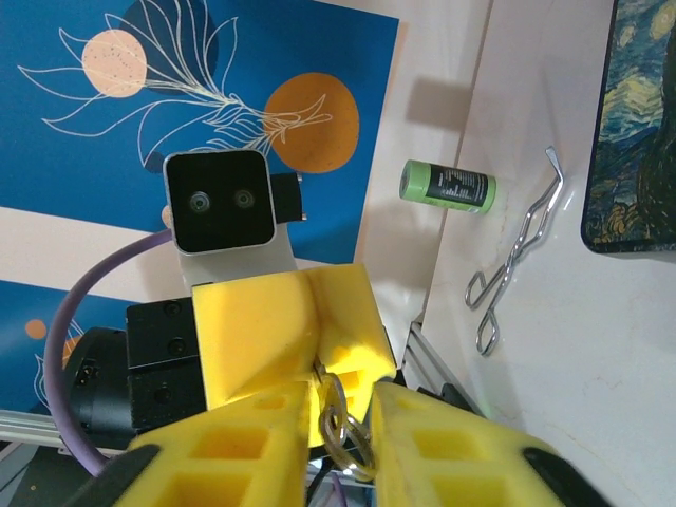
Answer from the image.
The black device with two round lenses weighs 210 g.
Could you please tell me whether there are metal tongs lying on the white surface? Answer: Yes, there are.
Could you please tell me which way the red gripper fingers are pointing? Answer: The gripper fingers are yellow, not red.
Estimate the physical length of the small green cylinder @ [446, 187] from the picture. Answer: 11.4 centimeters.
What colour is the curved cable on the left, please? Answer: The curved cable is purple.
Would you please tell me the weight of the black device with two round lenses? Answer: The device with two round lenses weighs 210 g.
How wide is the small green cylinder @ [446, 187] from the gripper's point of view? Answer: 5.0 centimeters.
Depth estimate for the small green cylinder @ [446, 187], please. Answer: 49.9 centimeters.
